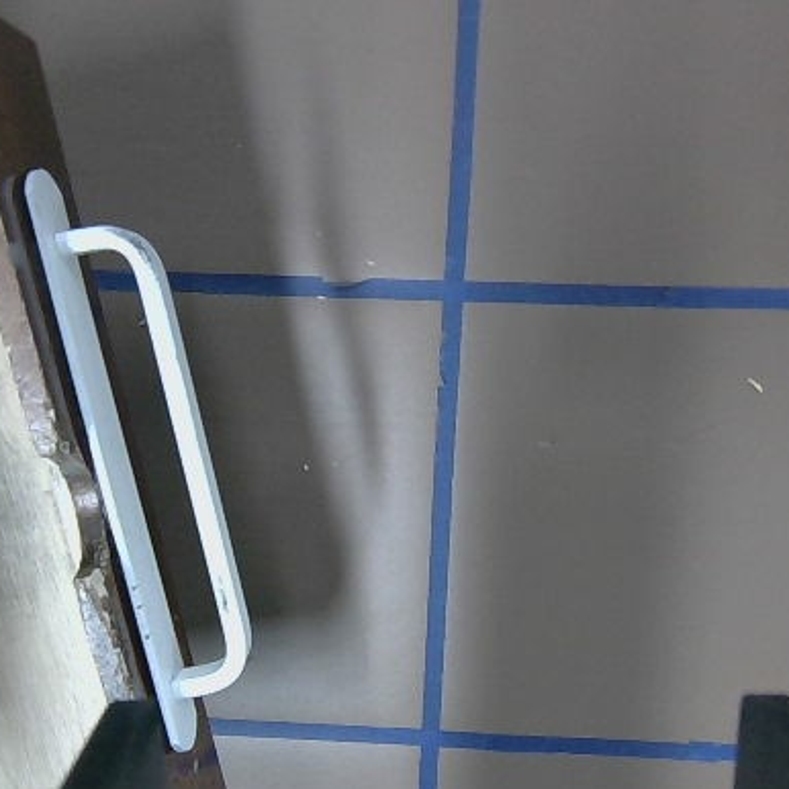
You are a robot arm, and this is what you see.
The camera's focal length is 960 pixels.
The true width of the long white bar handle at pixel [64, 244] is 1.5 inches.
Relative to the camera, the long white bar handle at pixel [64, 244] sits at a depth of 12.1 inches.
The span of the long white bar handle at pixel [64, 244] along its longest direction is 6.5 inches.
